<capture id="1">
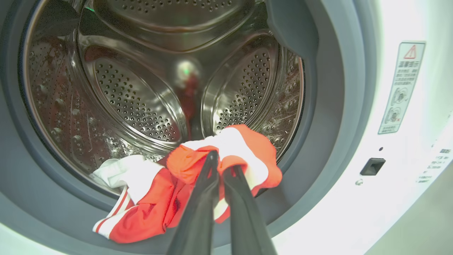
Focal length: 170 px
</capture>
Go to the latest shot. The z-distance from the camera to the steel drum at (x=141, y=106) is 38.9 cm.
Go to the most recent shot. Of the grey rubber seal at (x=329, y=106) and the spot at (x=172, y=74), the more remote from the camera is the spot at (x=172, y=74).
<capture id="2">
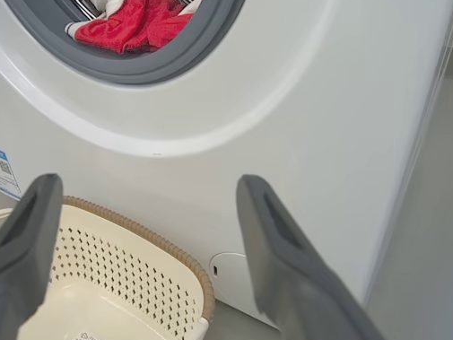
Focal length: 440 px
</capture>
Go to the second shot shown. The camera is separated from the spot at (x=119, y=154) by 48.3 cm.
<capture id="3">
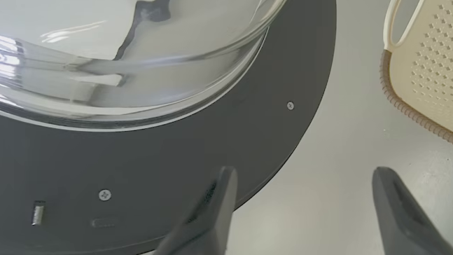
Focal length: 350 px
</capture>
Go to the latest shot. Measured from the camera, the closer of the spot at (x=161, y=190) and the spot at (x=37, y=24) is the spot at (x=37, y=24).
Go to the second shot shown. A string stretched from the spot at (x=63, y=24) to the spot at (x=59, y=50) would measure 3.5 cm.
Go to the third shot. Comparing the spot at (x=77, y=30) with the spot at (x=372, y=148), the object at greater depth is the spot at (x=372, y=148).
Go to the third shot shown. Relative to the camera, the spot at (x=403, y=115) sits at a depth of 50.4 cm.
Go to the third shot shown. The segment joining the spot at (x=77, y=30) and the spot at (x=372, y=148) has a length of 48.6 cm.
